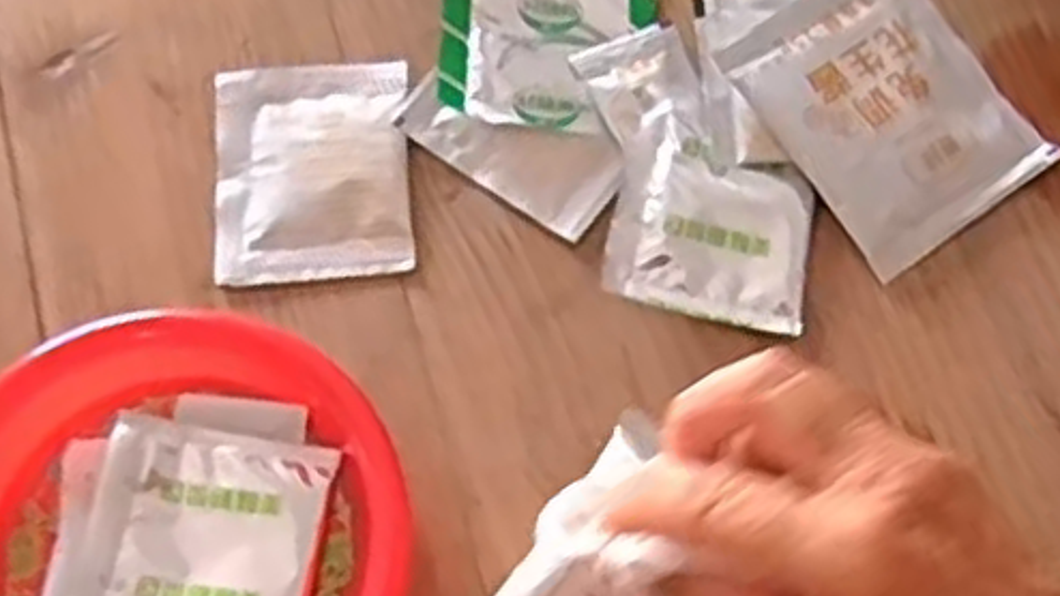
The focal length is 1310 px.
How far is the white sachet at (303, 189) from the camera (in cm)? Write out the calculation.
Edge pixels: (315, 65), (315, 283)
Real size ≈ 7.3 cm
Size in the image = 283 - 65 = 218 px
Distance = focal length × real size / size in the image = 1310 × 7.3 / 218 = 43.9 cm
